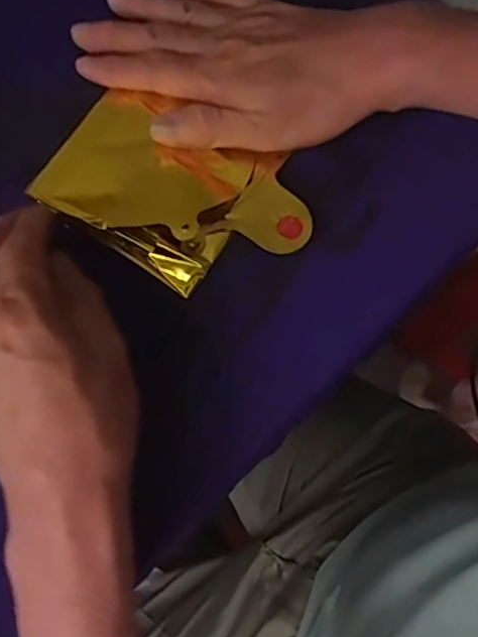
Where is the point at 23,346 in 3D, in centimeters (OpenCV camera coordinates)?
(-9.6, 1.2, 26.2)

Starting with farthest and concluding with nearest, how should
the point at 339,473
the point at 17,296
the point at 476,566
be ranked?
the point at 339,473 → the point at 476,566 → the point at 17,296

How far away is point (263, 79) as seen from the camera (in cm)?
34.0

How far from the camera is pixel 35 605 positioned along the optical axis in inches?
10.24

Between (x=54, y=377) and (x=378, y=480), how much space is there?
1.167 feet

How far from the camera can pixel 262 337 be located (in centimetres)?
38.5

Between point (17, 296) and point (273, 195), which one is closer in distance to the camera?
point (17, 296)

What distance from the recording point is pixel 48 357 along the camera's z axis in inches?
10.35

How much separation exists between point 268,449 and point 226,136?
0.652ft

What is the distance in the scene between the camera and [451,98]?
340 mm

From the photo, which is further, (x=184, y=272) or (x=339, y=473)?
(x=339, y=473)

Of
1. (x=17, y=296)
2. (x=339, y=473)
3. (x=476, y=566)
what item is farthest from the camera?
(x=339, y=473)

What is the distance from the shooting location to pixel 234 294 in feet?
1.249

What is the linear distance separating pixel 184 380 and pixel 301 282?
0.099 meters

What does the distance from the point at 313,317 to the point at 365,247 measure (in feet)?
0.181

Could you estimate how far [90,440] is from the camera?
263 mm

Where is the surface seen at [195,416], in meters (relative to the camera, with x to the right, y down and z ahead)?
(-0.029, 0.064, 0.385)

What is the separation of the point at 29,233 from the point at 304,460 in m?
0.371

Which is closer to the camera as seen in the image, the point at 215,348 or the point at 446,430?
the point at 215,348

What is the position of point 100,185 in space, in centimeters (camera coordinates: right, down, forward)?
(-8.4, -8.0, 35.8)

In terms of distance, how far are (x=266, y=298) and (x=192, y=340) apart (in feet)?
0.182

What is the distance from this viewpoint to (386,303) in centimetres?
37.9

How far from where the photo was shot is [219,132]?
0.358 meters
